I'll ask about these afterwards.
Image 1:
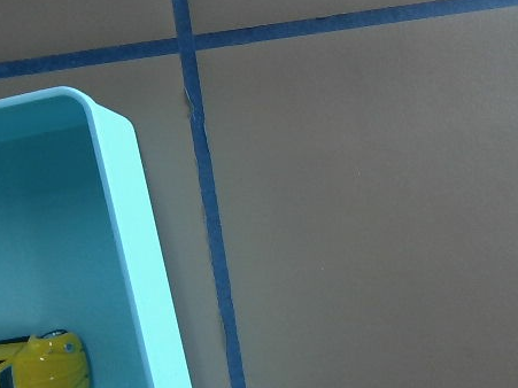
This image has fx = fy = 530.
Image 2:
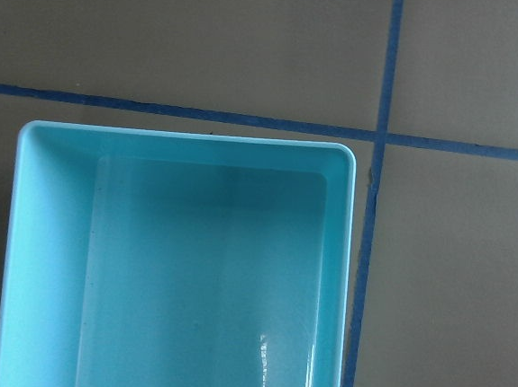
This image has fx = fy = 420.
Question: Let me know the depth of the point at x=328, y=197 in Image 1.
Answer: Approximately 355 mm

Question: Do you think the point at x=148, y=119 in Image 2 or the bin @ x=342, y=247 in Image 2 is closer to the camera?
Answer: The bin @ x=342, y=247 in Image 2

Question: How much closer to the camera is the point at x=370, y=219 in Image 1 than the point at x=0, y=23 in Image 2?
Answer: 75 mm

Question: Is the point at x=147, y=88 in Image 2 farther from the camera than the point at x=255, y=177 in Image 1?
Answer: Yes

